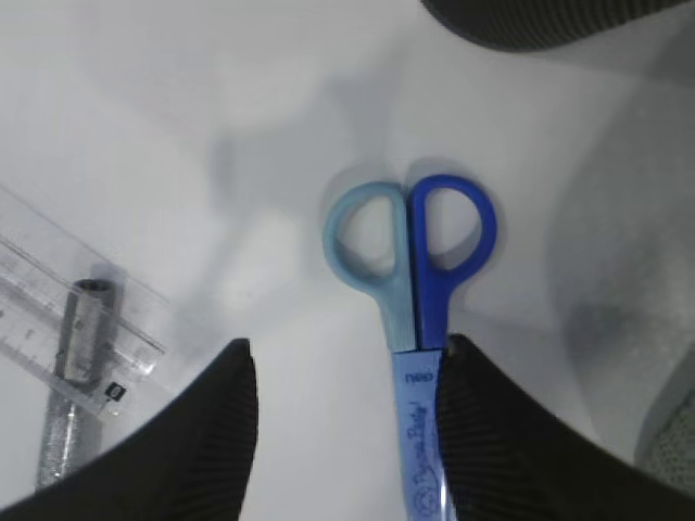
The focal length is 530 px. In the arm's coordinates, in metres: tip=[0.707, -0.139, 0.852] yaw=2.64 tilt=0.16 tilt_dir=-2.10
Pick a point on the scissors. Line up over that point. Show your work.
Scissors: pixel (412, 272)
Spot straight below the gripper: (341, 282)
Gap right in the image ≈ 0.023 m
Gap up in the image ≈ 0.002 m
Image right, in the arm's axes = (cos(yaw), sin(yaw)) = (cos(2.64), sin(2.64)) = (-0.877, 0.481)
Image up, in the arm's axes = (-sin(yaw), cos(yaw)) = (-0.481, -0.877)
Move = gap right × image right + gap up × image up = 0.023 × (-0.877, 0.481) + 0.002 × (-0.481, -0.877) = (-0.021, 0.009) m
Goal = tip + move = (0.707, -0.139) + (-0.021, 0.009) = (0.686, -0.130) m
Length of the move = √((-0.021)² + 0.009²) = 0.023 m
Lined up to begin with (within 0.02 m)? 0.023 ≥ 0.02, so no
